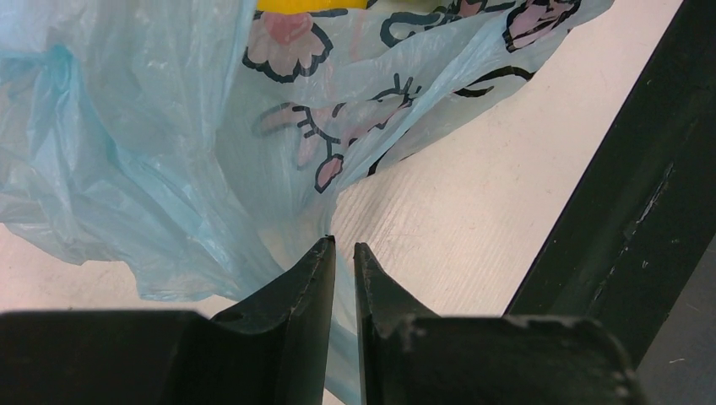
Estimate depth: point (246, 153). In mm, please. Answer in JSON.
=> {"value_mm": 231}
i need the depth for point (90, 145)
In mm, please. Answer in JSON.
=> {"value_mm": 223}
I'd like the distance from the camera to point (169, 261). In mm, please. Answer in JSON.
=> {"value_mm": 230}
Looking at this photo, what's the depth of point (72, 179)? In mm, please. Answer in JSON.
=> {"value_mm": 221}
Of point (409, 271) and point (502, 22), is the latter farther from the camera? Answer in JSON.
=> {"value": false}
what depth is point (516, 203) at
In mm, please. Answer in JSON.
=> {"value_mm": 271}
